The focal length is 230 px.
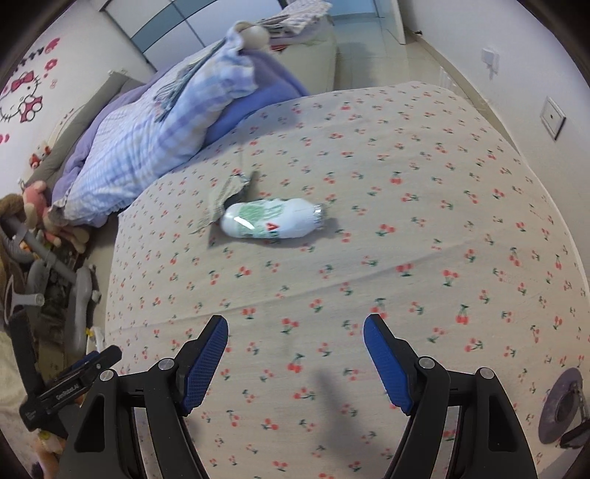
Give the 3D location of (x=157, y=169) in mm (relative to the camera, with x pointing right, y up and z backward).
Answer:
(-301, 194, -396)

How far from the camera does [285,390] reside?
0.179 m

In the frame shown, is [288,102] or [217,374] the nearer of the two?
[217,374]

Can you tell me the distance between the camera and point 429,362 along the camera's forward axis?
0.070 meters

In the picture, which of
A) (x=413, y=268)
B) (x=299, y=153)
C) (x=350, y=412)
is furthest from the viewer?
(x=299, y=153)

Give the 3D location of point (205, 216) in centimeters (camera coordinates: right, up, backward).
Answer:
(-12.7, 6.0, -29.6)

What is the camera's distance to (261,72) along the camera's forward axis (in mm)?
272

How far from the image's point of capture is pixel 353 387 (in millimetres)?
164

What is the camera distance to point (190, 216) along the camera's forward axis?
311mm

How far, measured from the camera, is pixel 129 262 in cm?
33.8

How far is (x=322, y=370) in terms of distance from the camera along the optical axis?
17.7 cm

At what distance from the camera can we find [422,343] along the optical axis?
15.9 centimetres

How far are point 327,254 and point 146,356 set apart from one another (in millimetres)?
277

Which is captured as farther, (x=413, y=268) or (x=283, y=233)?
(x=283, y=233)

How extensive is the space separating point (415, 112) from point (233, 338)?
37.9 cm

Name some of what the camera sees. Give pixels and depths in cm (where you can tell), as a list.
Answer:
- white wall (516, 74)
- switch plate (552, 117)
- cartoon cat sticker (26, 99)
- white bottle (271, 223): 22.0 cm

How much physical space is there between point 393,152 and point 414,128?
0.063 meters

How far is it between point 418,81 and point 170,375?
508 millimetres
